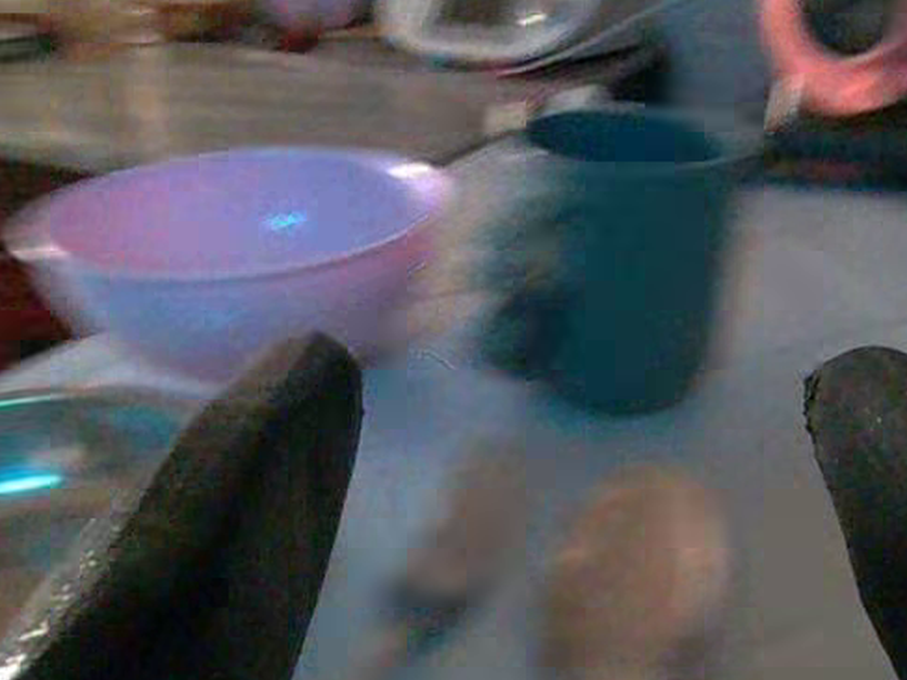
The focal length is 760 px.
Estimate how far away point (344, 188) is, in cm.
32.0
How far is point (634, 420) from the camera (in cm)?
25.7
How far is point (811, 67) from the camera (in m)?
0.591
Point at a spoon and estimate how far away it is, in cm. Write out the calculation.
Location: (640, 573)
Endpoints: (543, 626), (716, 626)
Span in pixels = 716 - 543 = 173 px
Actual span: about 4.3 cm
Distance from the camera = focal length * actual span / span in pixels = 760 * 4.3 / 173 = 18.9 cm
